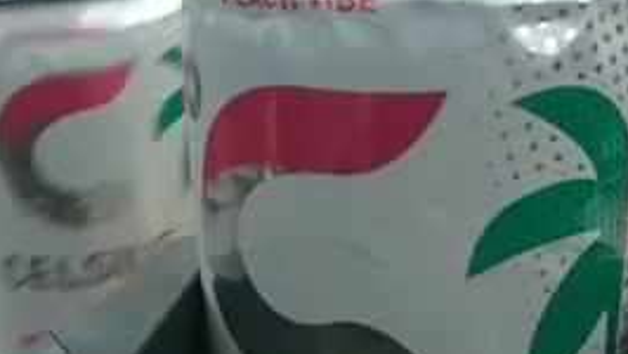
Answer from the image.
The picture puts pixel (x=147, y=20) at a depth of fifteen centimetres.
Of pixel (x=43, y=62) and pixel (x=345, y=107), the more distant from the viewpoint is pixel (x=43, y=62).
Between pixel (x=201, y=260) and pixel (x=43, y=62), the distance is seven centimetres.
Pixel (x=249, y=76) sits seven centimetres from the camera.
The camera depth at pixel (x=570, y=286) is eight centimetres.
The distance from the camera to pixel (x=201, y=260) is nine centimetres.
